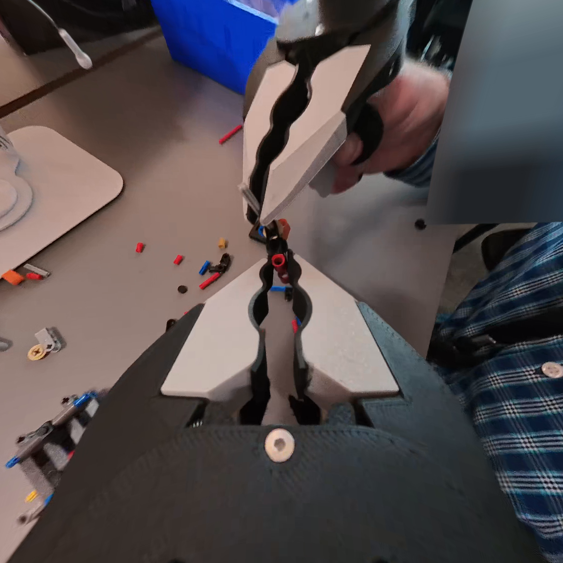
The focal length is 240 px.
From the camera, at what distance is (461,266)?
4.044 ft

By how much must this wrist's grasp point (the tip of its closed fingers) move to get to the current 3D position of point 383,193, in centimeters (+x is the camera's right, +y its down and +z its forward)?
(13.7, -10.3, 16.6)

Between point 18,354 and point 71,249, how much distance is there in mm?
103

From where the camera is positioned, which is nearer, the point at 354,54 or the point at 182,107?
the point at 354,54

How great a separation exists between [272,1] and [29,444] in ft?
2.12

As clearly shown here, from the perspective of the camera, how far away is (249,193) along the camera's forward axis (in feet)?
0.38

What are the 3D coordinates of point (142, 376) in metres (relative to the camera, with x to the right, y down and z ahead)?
(-0.039, 0.027, 0.067)

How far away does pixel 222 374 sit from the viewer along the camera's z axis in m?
0.07

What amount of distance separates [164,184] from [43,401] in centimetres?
23.8

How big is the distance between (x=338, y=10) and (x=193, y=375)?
196mm

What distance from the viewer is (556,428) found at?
150 millimetres

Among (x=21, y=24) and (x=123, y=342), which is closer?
(x=123, y=342)

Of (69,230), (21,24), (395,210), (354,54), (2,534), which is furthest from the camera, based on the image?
(21,24)

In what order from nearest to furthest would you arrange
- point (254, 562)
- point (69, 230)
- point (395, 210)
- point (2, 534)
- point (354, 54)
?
point (254, 562) < point (354, 54) < point (2, 534) < point (69, 230) < point (395, 210)

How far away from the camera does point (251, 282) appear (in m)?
0.11

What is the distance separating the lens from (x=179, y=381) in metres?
0.07

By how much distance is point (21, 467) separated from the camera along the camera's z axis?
6.31 inches

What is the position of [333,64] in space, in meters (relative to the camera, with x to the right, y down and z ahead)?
(0.027, -0.113, 0.123)

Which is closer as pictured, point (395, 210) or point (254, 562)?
point (254, 562)

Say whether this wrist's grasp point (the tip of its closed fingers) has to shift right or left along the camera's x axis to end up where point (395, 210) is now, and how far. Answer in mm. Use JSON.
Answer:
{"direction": "right", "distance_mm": 148}

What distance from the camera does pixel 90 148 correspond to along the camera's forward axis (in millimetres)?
297

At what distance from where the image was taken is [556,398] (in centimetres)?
15.7

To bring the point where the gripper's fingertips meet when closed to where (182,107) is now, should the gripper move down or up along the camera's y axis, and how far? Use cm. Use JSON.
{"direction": "up", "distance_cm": 24.2}

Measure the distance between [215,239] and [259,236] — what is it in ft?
0.16

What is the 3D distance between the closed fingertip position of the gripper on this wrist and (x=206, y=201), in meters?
0.18

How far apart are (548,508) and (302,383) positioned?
18.9 centimetres

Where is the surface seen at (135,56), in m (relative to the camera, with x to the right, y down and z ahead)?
(-0.242, -0.372, 0.389)
